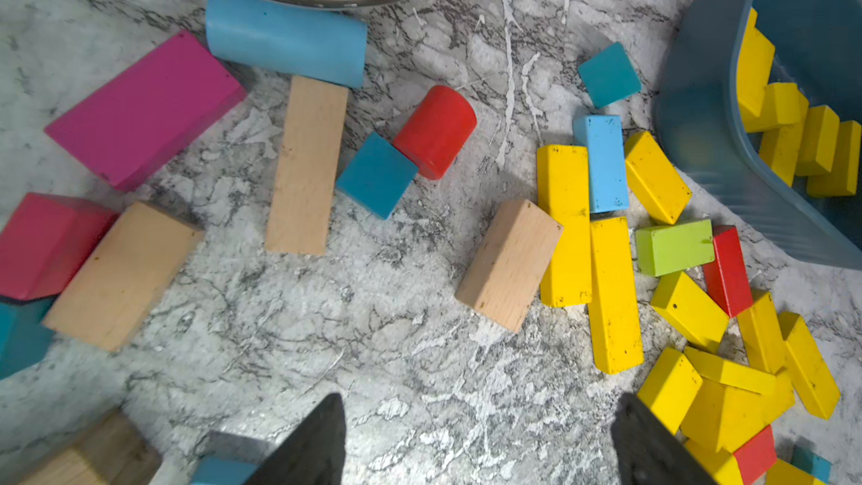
Input: To get the blue tub at pixel (839, 56) over to the red block at pixel (431, 138), would it have to move closer to the camera or farther from the camera?
Output: Closer.
Input: which one's farther from the fingertips, the yellow bar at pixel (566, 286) or the short yellow block at pixel (613, 304)?
Output: The short yellow block.
Input: With the blue tub at pixel (839, 56) as the reference, is the yellow bar to its left or right in the image?
Output: Left.
Input: With the blue tub at pixel (839, 56) as reference, answer right or left: where is the red block at pixel (431, 138) in the image?
Output: Left.
